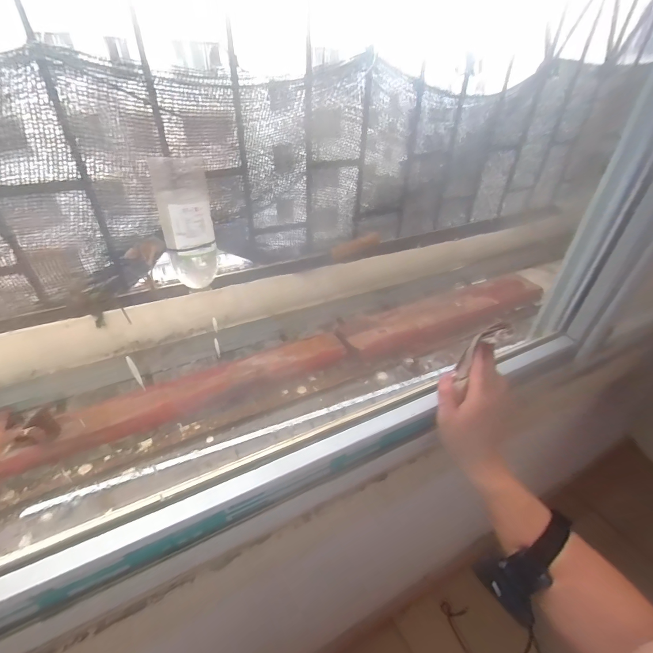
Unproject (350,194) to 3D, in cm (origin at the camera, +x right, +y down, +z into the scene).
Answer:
(5.3, -29.2, 76.0)

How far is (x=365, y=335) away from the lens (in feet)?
2.17

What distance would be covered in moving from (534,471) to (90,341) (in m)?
1.91

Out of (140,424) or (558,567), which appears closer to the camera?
(558,567)

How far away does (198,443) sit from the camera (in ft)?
1.64

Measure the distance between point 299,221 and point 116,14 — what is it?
404mm

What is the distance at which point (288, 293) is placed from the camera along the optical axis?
0.68 m

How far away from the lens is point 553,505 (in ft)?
5.69

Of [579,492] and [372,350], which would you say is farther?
[579,492]

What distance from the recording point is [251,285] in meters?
0.66

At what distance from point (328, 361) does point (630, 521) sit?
169.0 centimetres

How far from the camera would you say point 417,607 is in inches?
48.13

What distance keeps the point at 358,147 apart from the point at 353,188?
0.268 feet

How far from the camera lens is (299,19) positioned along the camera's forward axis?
527 mm

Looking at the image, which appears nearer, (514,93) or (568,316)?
(568,316)

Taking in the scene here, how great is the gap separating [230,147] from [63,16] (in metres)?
0.24

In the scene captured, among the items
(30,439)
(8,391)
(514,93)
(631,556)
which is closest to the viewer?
(30,439)

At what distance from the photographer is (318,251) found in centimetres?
80.1

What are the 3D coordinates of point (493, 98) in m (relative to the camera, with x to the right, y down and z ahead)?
(0.368, -0.500, 0.754)

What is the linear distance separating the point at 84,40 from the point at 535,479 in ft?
7.18

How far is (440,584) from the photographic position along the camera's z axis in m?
1.26

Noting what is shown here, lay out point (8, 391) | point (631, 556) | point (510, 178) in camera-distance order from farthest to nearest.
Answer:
point (631, 556) > point (510, 178) > point (8, 391)

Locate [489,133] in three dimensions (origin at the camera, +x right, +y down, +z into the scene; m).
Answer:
(0.398, -0.471, 0.838)
